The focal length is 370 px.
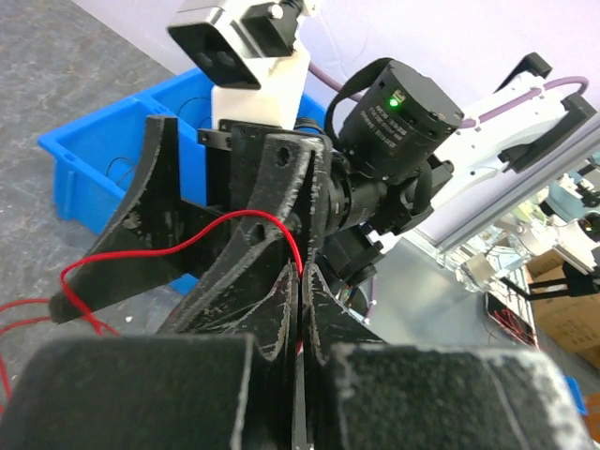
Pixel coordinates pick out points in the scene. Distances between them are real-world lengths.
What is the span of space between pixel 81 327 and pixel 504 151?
51.7cm

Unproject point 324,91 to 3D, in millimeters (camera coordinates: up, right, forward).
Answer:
(264, 37, 719)

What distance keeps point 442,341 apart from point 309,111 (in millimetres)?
504

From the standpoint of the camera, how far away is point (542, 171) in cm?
69.0

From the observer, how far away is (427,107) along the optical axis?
199 mm

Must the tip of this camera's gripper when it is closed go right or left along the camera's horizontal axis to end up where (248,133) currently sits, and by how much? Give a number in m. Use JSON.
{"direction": "left", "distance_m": 0.025}

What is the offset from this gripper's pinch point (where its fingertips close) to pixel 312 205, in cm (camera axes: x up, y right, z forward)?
(2.8, 0.5, 0.2)

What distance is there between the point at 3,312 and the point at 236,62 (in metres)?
0.374

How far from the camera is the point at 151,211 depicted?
0.209 m

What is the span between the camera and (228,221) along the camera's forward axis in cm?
20.1

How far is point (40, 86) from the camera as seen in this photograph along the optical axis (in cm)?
55.1

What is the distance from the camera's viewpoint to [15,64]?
553 millimetres

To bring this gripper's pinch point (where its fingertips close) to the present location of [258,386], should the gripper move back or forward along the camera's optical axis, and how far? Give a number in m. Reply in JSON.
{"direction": "back", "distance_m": 0.107}

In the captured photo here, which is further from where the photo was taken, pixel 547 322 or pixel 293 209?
pixel 547 322

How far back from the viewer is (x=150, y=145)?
0.680ft

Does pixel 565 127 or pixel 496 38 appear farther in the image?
pixel 496 38

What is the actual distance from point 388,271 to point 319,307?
0.635 m

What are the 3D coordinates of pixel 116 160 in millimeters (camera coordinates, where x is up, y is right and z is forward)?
(88, -256, 495)

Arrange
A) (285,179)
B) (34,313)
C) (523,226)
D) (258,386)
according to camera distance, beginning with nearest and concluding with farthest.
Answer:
(258,386), (285,179), (34,313), (523,226)

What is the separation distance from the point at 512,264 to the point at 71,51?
91.5cm

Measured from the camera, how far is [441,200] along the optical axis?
1.488 feet

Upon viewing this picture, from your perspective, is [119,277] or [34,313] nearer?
[119,277]

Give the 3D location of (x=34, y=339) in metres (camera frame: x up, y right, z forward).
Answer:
(-0.115, -0.274, 0.367)

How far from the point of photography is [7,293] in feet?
1.241

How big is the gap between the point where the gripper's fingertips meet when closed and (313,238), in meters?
0.017

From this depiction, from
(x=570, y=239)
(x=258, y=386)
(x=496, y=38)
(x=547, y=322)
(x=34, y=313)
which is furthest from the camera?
(x=547, y=322)

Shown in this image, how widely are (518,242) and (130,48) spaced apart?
0.851m
